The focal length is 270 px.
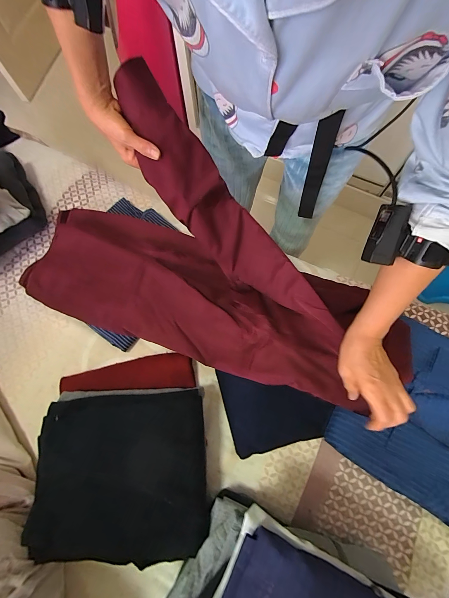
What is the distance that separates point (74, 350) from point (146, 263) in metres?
0.238

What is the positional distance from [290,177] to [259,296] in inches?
11.25

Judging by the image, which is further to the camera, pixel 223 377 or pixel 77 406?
pixel 223 377

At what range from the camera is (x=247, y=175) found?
615 mm

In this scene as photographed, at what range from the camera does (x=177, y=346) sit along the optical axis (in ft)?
1.705

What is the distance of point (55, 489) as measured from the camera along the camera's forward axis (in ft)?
1.333

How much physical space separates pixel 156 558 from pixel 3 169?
849 mm

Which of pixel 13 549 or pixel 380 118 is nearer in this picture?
pixel 13 549

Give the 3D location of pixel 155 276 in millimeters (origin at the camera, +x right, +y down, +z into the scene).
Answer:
(-139, -45, 538)

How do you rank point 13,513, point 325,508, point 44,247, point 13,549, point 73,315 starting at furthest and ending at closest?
point 44,247 → point 73,315 → point 325,508 → point 13,513 → point 13,549

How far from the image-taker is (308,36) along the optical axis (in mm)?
193

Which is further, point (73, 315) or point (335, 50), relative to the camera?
point (73, 315)

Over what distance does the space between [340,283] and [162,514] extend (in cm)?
52.8

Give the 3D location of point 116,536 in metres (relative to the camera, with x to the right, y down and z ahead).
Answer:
(-0.155, 0.341, 0.386)

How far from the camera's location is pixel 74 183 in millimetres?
706

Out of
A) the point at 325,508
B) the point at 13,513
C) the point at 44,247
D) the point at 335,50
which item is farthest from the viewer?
the point at 44,247

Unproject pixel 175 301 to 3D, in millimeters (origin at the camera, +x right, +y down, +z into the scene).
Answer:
(-97, 5, 538)

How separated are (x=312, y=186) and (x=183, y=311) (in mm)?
354

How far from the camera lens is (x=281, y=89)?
9.52 inches

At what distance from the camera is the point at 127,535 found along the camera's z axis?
385 mm

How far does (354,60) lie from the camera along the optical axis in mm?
204

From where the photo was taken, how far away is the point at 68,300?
0.557 m

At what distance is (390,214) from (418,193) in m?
0.033
